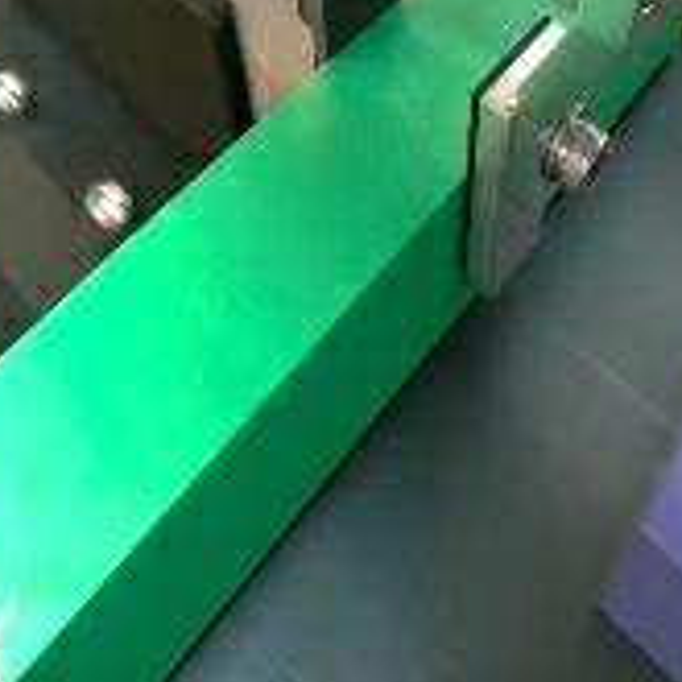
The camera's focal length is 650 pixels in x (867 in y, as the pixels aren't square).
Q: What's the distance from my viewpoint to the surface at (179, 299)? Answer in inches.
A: 4.9
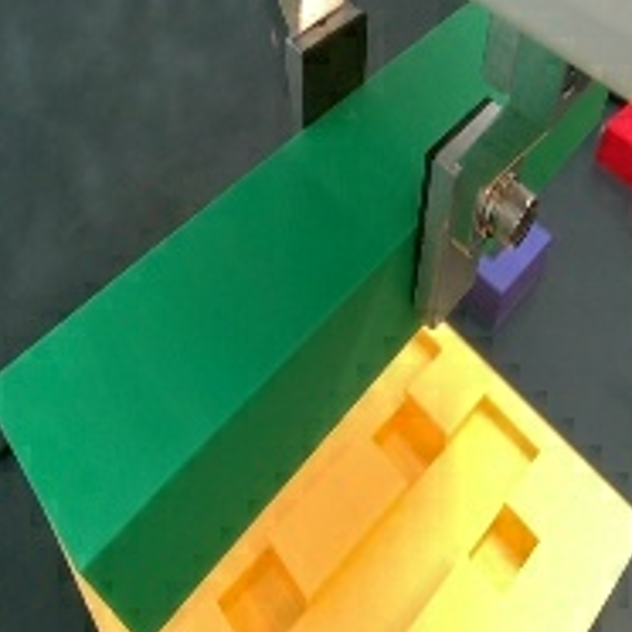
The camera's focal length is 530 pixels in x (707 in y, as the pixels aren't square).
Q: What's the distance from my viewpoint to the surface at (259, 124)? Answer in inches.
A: 17.5
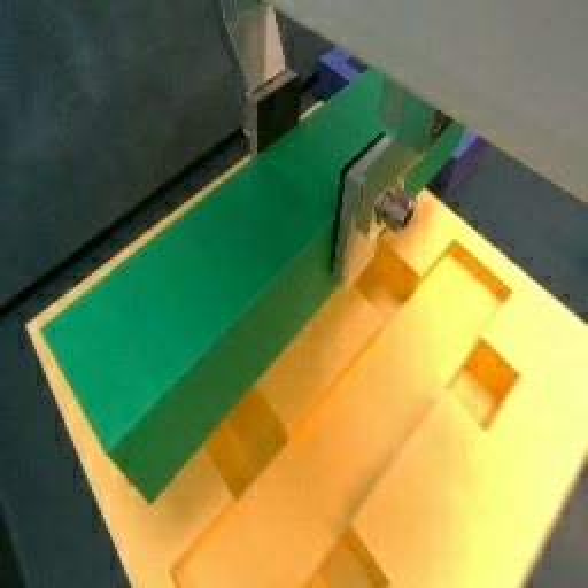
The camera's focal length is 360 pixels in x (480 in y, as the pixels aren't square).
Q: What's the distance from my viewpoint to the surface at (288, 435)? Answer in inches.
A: 6.8
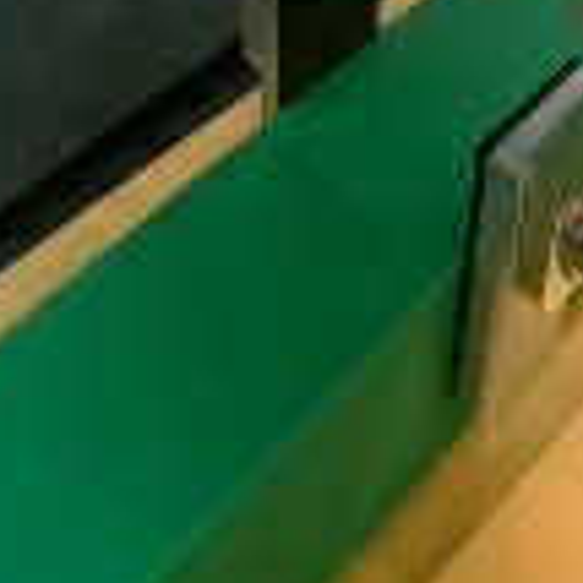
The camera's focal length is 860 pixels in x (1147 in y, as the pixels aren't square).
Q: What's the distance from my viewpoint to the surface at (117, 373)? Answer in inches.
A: 4.4
